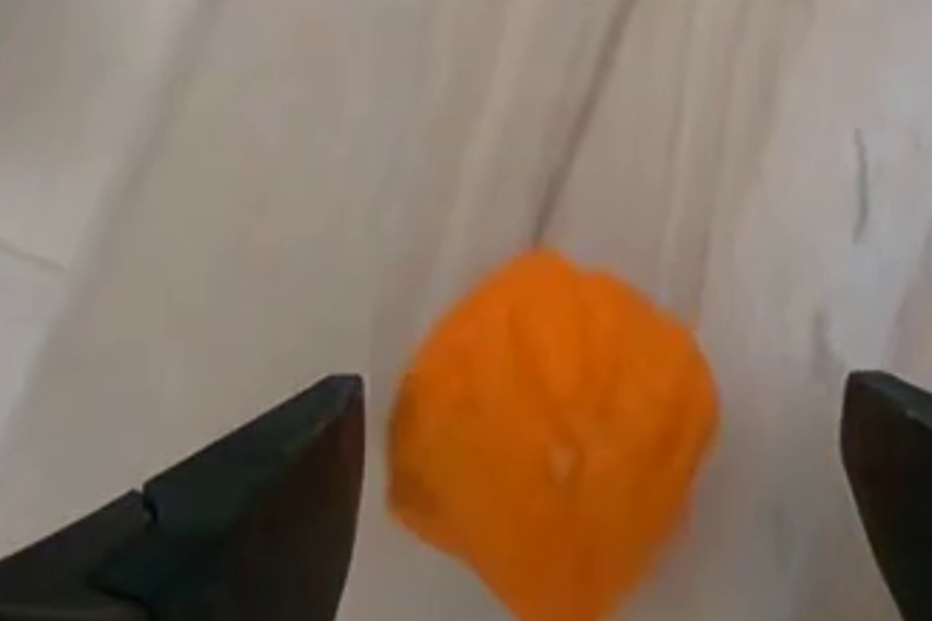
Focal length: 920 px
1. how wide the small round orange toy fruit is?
0.035 m.
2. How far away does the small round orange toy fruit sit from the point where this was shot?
0.098 m.
